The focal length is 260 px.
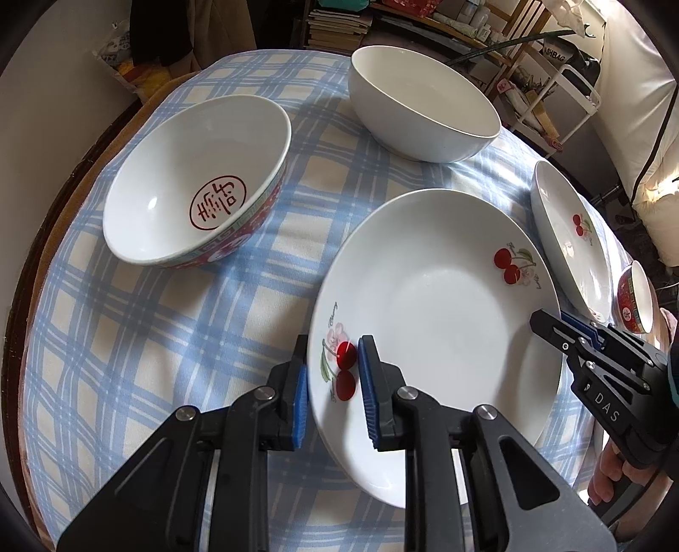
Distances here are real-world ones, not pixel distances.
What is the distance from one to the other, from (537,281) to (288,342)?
6.88 inches

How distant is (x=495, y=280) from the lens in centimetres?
16.1

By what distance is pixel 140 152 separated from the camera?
11.8 centimetres

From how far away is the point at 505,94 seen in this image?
0.55 metres

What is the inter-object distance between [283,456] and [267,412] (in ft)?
0.20

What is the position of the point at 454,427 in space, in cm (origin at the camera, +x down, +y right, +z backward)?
(4.6, 3.6, -6.4)

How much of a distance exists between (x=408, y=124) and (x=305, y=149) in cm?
7.6

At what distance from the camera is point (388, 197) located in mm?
168

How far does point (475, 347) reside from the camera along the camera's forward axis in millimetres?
147

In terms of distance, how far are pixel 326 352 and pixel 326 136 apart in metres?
0.16

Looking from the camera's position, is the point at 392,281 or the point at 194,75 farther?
the point at 194,75

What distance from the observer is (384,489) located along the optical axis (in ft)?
0.29

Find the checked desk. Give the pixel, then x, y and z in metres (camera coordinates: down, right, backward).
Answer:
[140,348], at (0.042, -0.113, -0.116)

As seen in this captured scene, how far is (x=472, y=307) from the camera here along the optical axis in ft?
0.51

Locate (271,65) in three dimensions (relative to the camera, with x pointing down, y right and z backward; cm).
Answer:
(-25.6, -7.8, -23.4)

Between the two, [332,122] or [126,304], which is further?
[332,122]

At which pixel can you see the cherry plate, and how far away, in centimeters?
[433,331], 14.3 centimeters

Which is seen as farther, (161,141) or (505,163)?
(505,163)

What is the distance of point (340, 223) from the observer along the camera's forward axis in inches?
6.03
